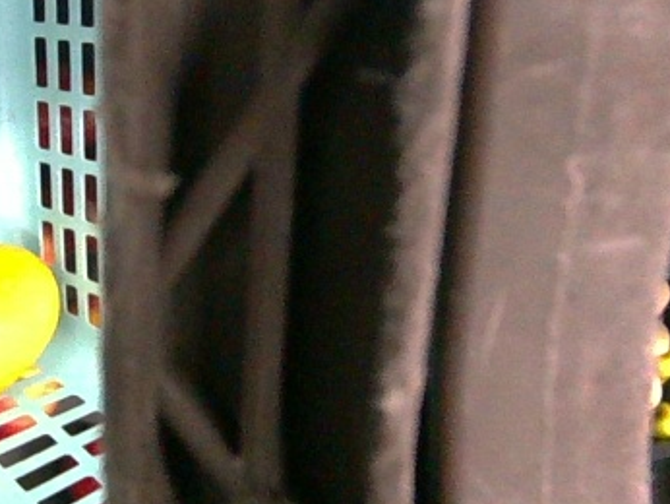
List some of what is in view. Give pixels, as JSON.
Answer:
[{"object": "brown handle", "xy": [436, 214]}]

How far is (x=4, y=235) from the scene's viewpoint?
0.343 m

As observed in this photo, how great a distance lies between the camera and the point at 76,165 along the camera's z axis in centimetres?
30.7

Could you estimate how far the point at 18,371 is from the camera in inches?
12.48

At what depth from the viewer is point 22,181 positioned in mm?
335
